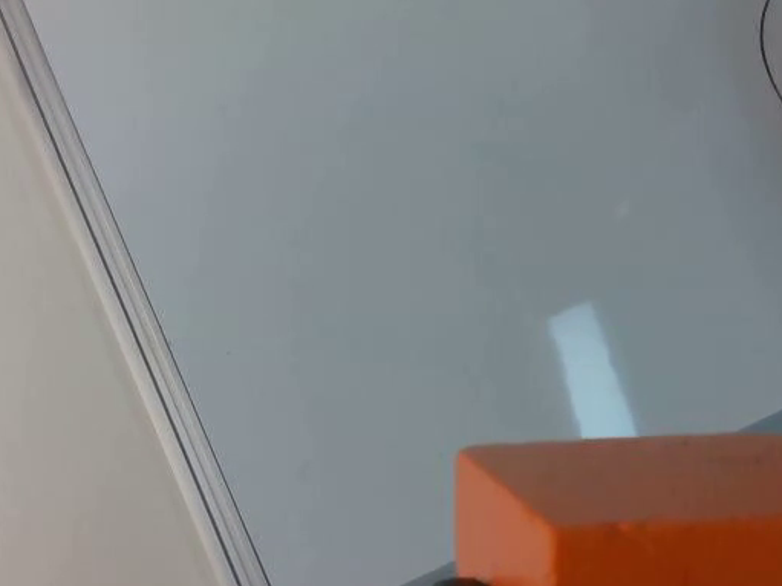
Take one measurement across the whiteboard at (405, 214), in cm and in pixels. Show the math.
Physical size ≈ 27.9 cm
Edge pixels: (155, 319), (761, 67)
Apparent size = √((761 - 155)² + (319 - 67)²) = 656 px
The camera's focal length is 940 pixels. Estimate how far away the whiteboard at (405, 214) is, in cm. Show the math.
Depth = focal length × physical size / apparent size = 940 × 27.9 / 656 = 40.0 cm
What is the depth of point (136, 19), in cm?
39.9
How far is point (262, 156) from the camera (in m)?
0.389
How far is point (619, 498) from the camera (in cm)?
10.4
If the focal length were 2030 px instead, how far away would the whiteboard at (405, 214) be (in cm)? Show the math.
Depth = focal length × physical size / apparent size = 2030 × 27.9 / 656 = 86.3 cm
